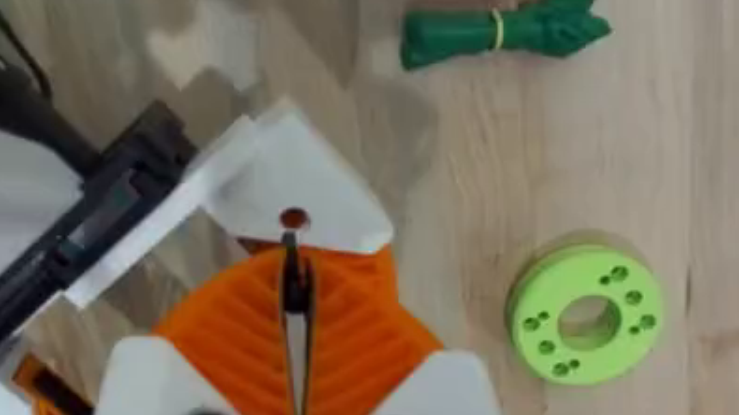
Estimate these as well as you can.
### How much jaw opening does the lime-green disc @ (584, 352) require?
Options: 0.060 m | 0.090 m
0.090 m

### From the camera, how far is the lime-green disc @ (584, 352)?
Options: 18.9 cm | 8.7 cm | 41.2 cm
41.2 cm

